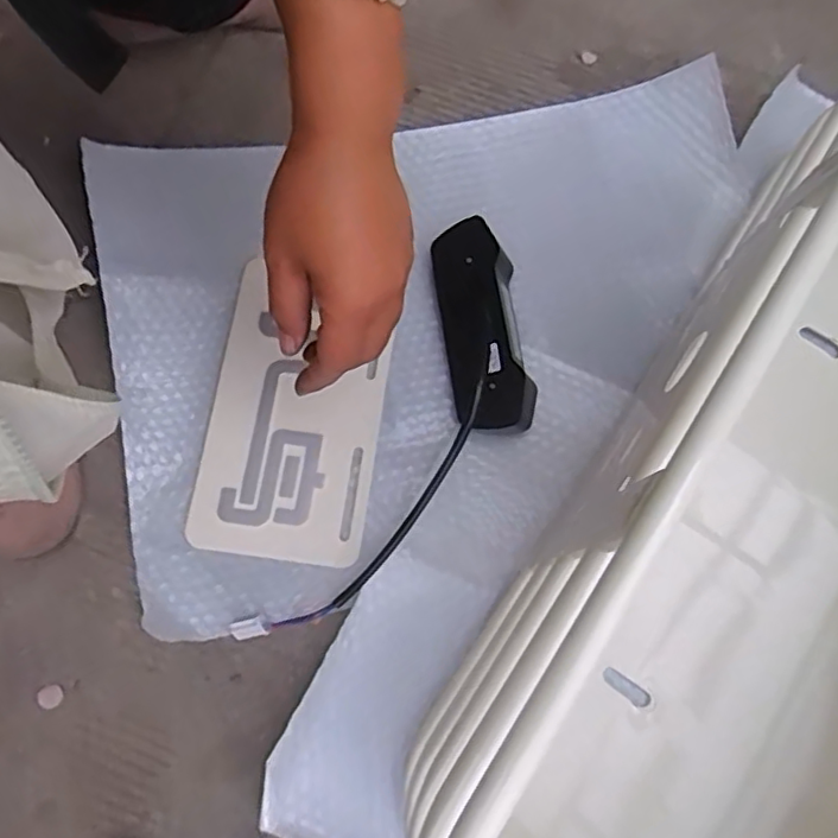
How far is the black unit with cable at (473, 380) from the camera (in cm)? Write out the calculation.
Edge pixels: (479, 218), (261, 630)
Physical span ≈ 31.2 cm
Span in pixels = √((479 − 261)² + (630 − 218)²) = 466 px
Focal length ≈ 720 px
Distance from the camera = focal length × physical span ÷ span in pixels = 720 × 31.2 ÷ 466 = 48.2 cm
